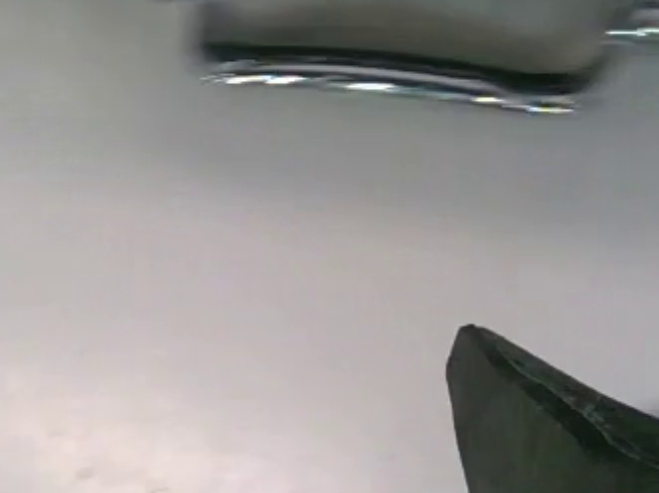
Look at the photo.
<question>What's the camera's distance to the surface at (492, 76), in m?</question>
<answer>About 0.201m.</answer>
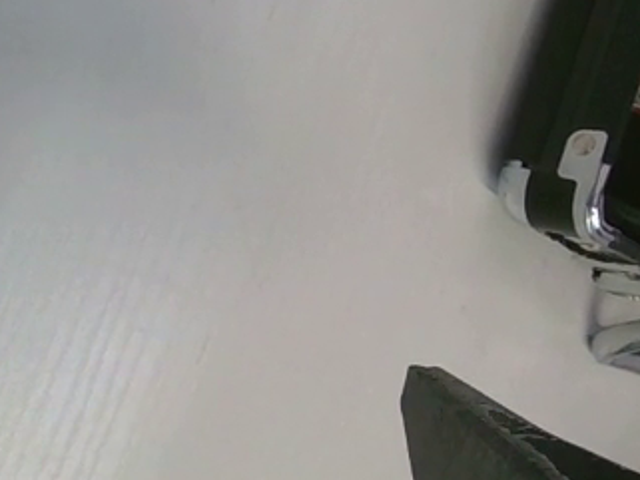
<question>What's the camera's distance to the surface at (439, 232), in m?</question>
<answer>About 0.258m.</answer>
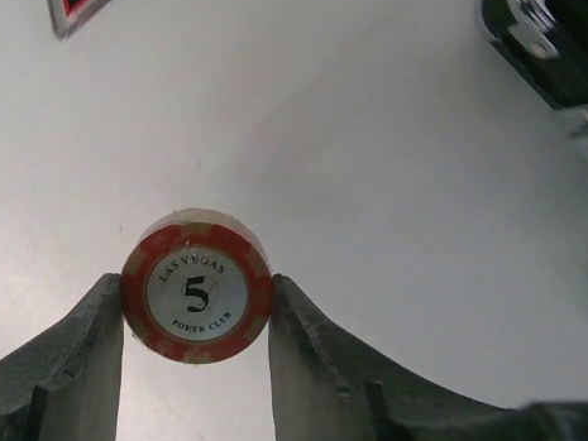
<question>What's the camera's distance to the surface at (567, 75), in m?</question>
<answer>About 0.177m.</answer>
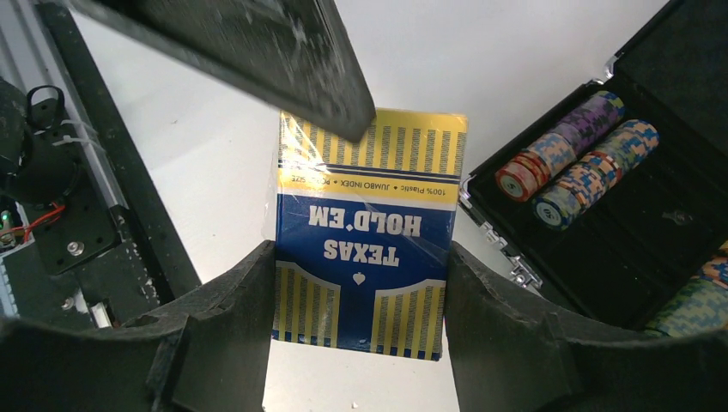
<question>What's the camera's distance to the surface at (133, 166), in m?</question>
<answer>About 0.406m.</answer>
